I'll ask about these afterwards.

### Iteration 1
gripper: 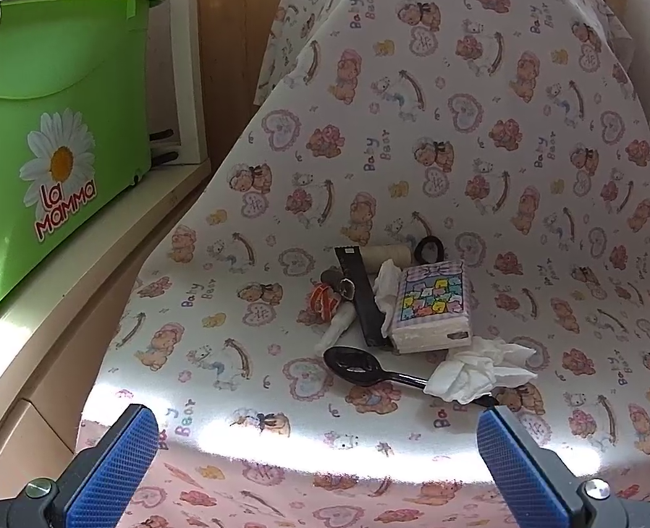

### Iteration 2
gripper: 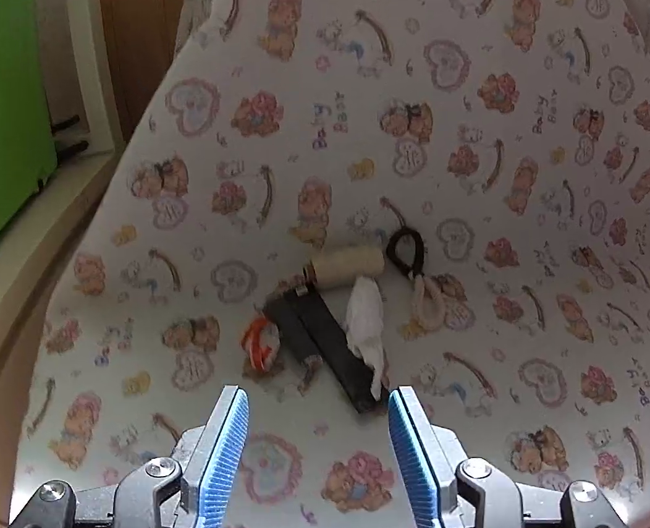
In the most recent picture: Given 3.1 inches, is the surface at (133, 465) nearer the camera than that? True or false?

false

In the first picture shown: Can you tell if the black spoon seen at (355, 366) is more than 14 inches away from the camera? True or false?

false

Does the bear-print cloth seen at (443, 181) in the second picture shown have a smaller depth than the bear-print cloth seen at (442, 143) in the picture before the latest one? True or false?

true

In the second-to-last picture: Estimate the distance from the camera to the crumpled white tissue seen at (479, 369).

8.5 inches

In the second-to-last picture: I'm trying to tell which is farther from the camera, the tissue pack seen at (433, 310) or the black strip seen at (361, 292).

the black strip

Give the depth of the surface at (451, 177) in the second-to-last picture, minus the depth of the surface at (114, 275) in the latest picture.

3.5 inches

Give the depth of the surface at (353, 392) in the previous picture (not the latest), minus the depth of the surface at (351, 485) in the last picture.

2.9 inches

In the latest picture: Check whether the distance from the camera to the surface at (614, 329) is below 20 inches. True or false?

true

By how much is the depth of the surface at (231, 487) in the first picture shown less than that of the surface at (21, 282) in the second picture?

1.5 inches

